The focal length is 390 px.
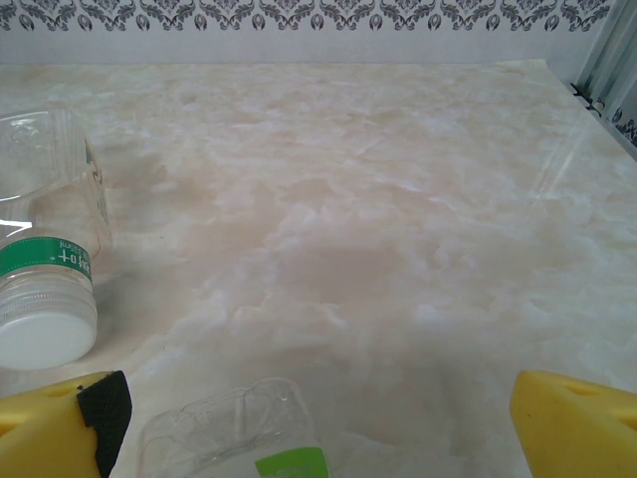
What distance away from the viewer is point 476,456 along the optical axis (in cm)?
15.9

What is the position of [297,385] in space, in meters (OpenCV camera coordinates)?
(-0.010, 0.066, 0.180)

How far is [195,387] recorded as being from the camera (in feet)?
0.589

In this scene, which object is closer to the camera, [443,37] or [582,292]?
[582,292]

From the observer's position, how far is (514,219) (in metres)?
0.256

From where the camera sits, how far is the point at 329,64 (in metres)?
0.423

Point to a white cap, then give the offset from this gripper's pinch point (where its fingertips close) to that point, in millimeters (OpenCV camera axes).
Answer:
[45,288], offset (-115, -16, 69)

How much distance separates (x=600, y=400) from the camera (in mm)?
74

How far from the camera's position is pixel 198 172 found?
0.956 feet

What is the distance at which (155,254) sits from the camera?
9.29 inches

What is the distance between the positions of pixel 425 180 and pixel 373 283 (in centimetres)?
10.4

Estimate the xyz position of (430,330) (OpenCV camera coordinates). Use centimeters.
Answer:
(5.7, 4.4, 20.0)

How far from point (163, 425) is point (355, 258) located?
13.1cm

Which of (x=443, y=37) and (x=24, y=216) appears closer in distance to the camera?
(x=24, y=216)

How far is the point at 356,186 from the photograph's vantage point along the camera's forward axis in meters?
0.280

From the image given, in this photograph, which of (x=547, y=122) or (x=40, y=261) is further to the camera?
(x=547, y=122)

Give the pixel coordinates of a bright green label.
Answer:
(297, 463)

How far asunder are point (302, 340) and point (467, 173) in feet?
0.595

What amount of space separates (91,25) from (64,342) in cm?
37.6
